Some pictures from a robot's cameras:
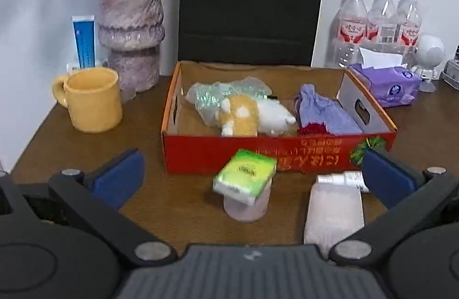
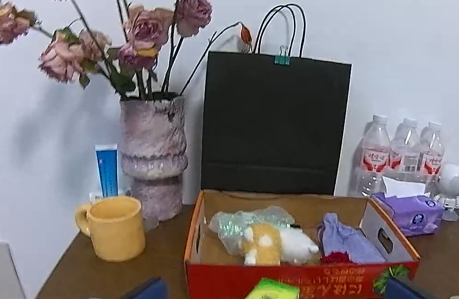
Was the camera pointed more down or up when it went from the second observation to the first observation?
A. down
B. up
A.
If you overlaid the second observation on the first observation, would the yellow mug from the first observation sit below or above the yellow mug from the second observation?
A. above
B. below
A.
